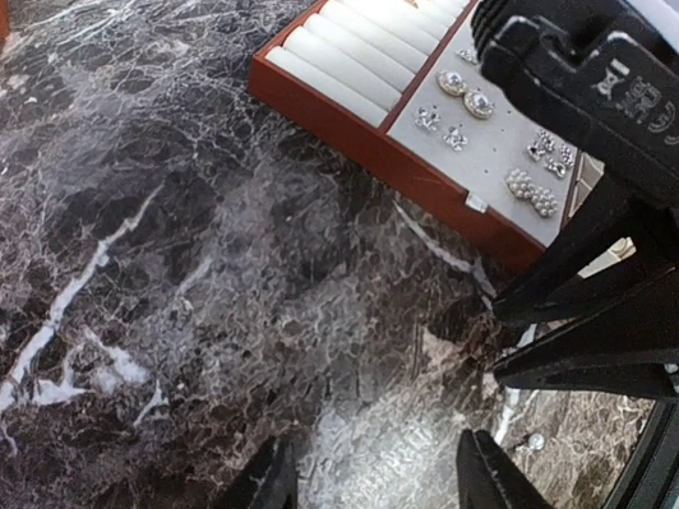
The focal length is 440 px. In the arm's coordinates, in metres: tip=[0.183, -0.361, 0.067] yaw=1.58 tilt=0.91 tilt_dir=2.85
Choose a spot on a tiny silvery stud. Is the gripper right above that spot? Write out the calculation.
Tiny silvery stud: at (451, 82)
Spot straight below the gripper: (321, 439)
Error right in the picture ≈ 0.050 m
Error up in the picture ≈ 0.151 m
Picture right, in the arm's axes = (cos(yaw), sin(yaw)) = (cos(1.58), sin(1.58)) = (-0.009, 1.000)
Picture up, in the arm's axes = (-sin(yaw), cos(yaw)) = (-1.000, -0.009)
Move = error right × picture right + error up × picture up = 0.050 × (-0.009, 1.000) + 0.151 × (-1.000, -0.009) = (-0.151, 0.049) m
New position = tip + move = (0.183, -0.361) + (-0.151, 0.049) = (0.032, -0.312) m
Length of the move = √((-0.151)² + 0.049²) = 0.159 m
Lined up (within 0.02 m)? 0.159 ≥ 0.02, so no
